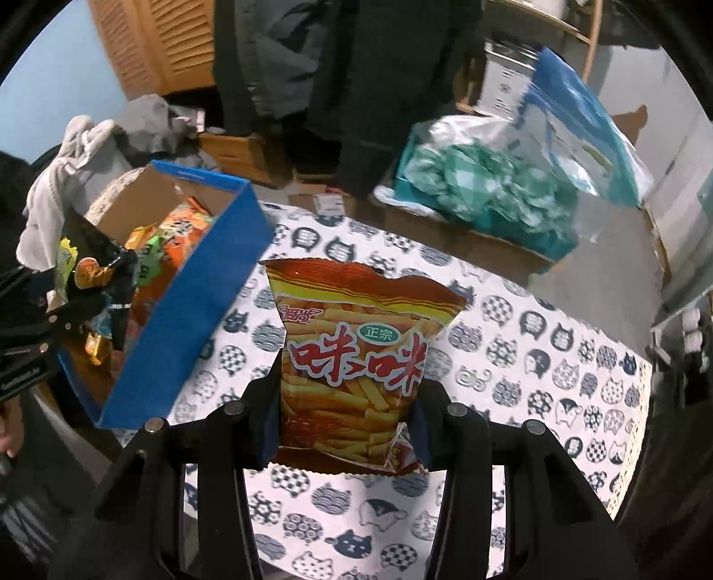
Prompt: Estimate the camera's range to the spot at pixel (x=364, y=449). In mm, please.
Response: Roughly 82 millimeters from the viewpoint.

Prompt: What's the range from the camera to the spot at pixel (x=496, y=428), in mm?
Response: It's about 68 millimeters away.

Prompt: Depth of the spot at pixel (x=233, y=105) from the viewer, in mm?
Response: Around 510 millimeters.

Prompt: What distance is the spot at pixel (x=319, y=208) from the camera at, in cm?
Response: Somewhere near 70.9 centimeters.

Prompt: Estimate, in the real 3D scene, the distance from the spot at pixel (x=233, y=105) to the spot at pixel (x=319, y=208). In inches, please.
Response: Estimated: 14.1 inches.

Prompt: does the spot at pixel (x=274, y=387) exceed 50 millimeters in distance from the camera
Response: Yes.

